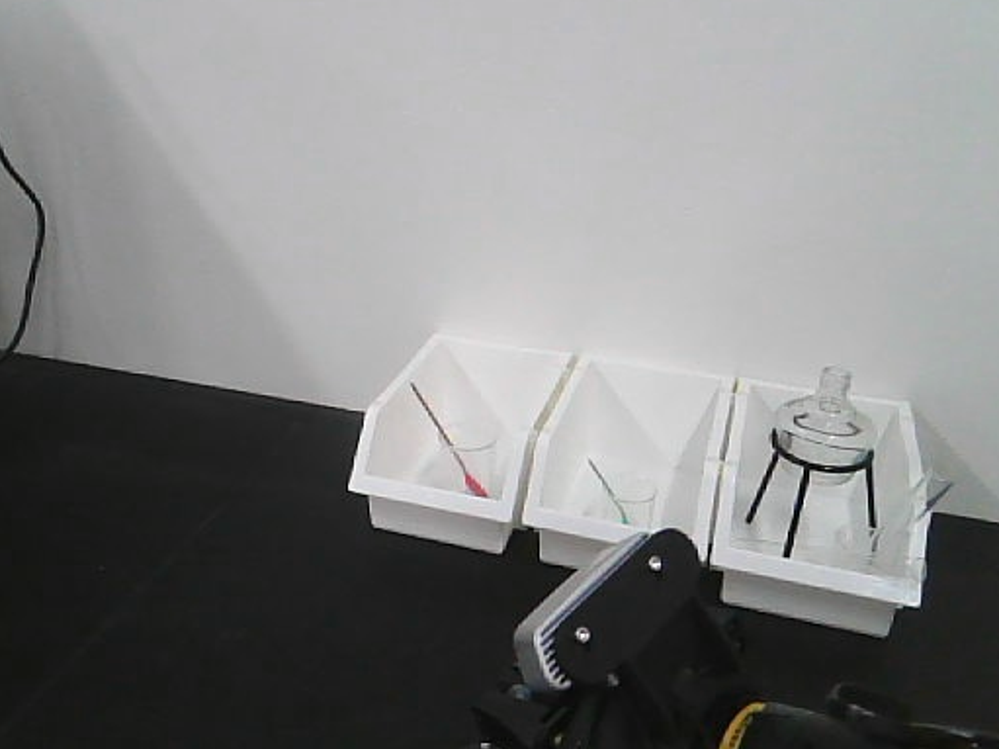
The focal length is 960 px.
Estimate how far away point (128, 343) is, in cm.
120.4
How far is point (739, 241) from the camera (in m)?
0.90
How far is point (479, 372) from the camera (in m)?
1.03
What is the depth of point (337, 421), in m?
1.10
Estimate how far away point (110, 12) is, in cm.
103.9
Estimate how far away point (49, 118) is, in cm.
111.7
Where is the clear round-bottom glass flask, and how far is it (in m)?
(825, 423), 0.819 m
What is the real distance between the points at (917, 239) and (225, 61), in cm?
70.2
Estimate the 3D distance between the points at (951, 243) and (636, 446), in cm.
34.9
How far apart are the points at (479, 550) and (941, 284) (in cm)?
47.7
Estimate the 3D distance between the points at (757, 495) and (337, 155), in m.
0.55
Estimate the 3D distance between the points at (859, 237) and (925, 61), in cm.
15.6
